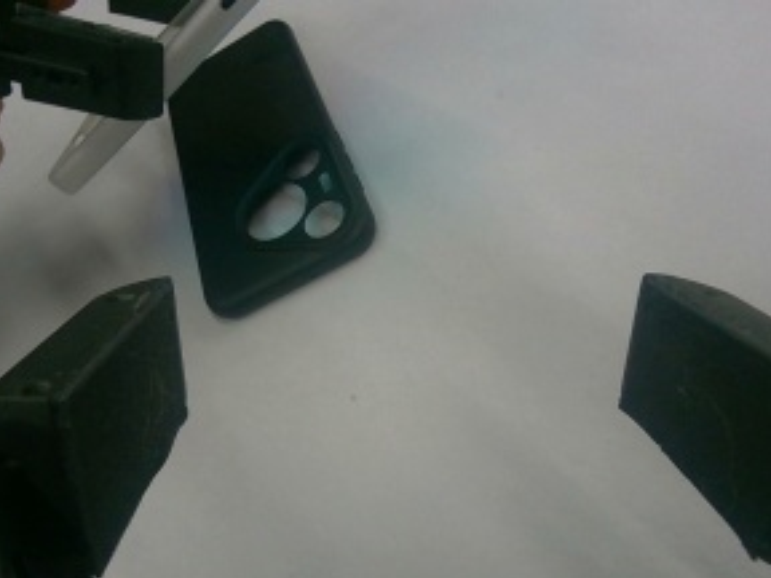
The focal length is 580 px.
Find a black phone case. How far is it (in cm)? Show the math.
Location: (258, 145)
Edges: (188, 199), (337, 132)
Span in the image = √((337 − 188)² + (199 − 132)²) = 163 px
Actual span ≈ 7.5 cm
Distance from the camera = focal length × actual span / span in the image = 580 × 7.5 / 163 = 26.7 cm
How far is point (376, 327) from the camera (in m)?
0.213
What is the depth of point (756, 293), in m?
0.169
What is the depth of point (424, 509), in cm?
17.9
